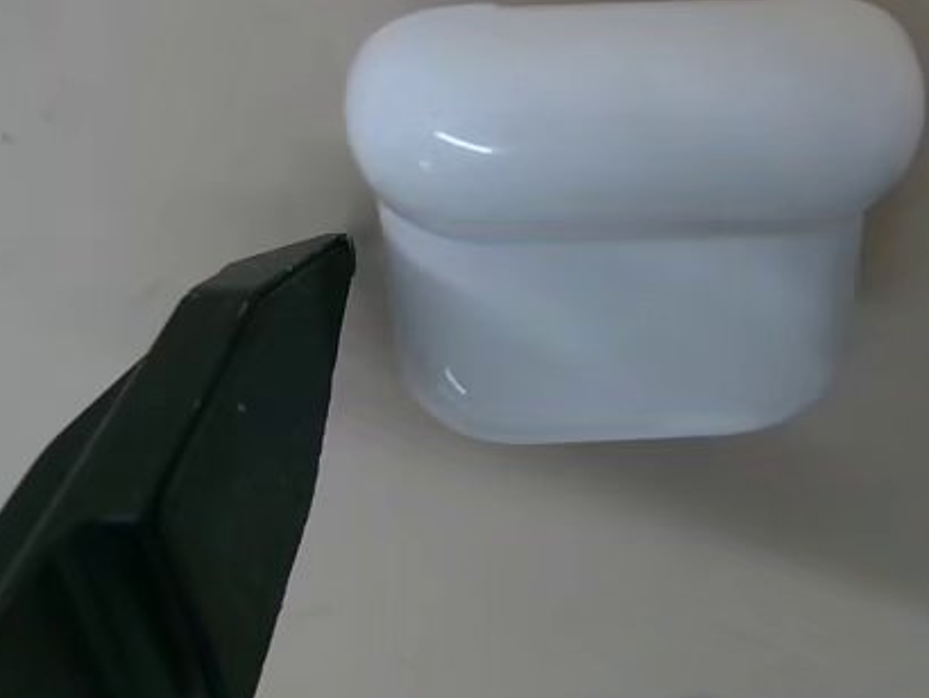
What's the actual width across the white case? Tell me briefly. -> That'd be about 1.9 inches.
